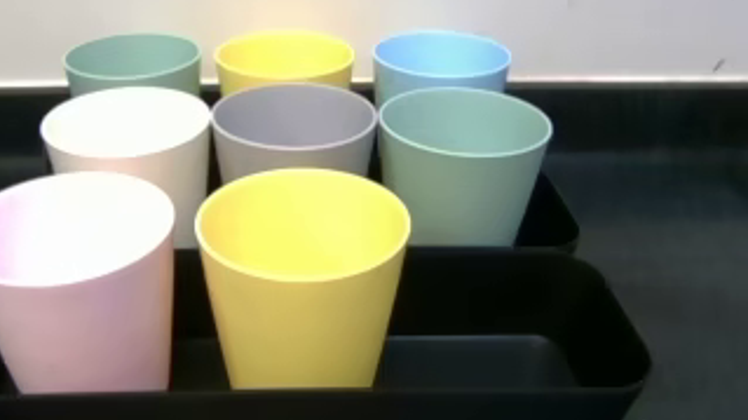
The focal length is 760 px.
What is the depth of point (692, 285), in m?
0.387
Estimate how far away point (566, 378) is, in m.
0.324
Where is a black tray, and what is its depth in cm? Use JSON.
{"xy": [517, 355], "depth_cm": 33.6}
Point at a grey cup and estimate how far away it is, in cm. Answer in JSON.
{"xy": [287, 127], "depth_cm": 37.9}
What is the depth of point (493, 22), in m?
0.464
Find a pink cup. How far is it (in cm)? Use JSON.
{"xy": [62, 245], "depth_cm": 28.8}
